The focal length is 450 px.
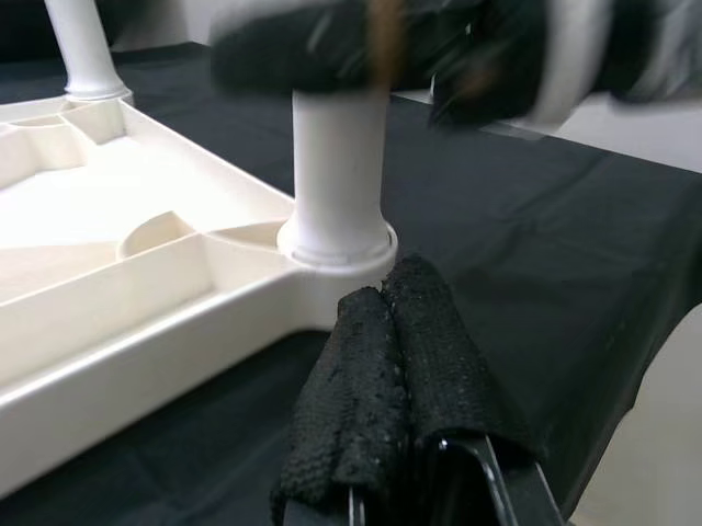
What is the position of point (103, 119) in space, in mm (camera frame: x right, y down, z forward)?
(-238, -133, 419)

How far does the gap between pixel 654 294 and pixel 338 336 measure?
0.899 ft

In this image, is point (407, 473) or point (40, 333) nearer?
point (407, 473)

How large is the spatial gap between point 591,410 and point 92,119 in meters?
0.455

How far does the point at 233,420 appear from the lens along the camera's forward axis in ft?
0.599

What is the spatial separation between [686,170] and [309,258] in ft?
1.309

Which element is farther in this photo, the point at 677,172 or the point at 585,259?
the point at 677,172

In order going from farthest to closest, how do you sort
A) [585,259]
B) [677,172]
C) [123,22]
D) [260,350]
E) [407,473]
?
1. [123,22]
2. [677,172]
3. [585,259]
4. [260,350]
5. [407,473]

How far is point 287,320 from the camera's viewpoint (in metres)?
0.217

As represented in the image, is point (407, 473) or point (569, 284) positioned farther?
point (569, 284)

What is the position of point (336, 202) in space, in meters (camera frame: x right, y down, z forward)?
(-0.009, -0.026, 0.200)

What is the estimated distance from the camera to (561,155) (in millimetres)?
445

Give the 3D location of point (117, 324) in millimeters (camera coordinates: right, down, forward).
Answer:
(-113, 30, 210)

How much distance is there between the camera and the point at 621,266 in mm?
290

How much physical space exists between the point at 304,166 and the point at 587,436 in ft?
0.588

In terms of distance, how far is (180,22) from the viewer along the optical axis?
0.818m

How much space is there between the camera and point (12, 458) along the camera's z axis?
0.155 m

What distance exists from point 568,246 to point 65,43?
46.3 centimetres

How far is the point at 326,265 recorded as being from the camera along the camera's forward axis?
8.35 inches

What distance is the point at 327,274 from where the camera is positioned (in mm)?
211

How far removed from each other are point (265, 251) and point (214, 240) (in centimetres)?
2.8

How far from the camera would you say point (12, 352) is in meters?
0.186

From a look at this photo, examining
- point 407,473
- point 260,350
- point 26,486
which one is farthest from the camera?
point 260,350
